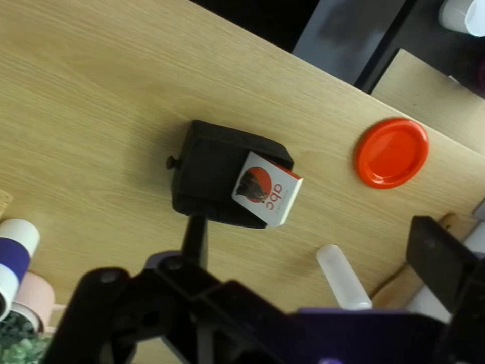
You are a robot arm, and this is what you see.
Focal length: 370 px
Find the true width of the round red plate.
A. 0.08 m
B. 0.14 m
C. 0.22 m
B.
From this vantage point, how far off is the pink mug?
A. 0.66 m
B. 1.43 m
A.
